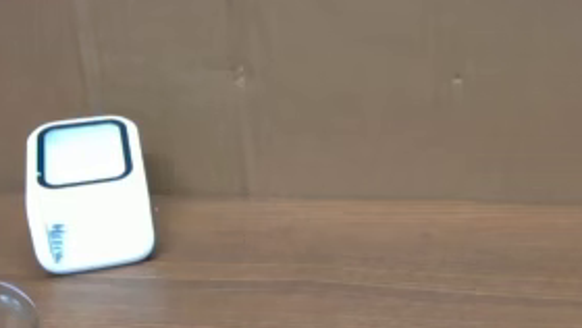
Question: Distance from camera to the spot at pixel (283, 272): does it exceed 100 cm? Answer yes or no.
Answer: no

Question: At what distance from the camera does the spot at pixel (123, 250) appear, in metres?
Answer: Maybe 0.533 m.

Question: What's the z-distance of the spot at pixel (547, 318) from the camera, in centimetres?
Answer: Its depth is about 43.4 cm.

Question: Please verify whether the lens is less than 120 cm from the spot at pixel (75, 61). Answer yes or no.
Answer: yes

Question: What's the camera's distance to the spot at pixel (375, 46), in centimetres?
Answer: The depth is 58.8 cm.

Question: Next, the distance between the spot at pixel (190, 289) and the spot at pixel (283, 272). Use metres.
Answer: I'd say 0.071 m.

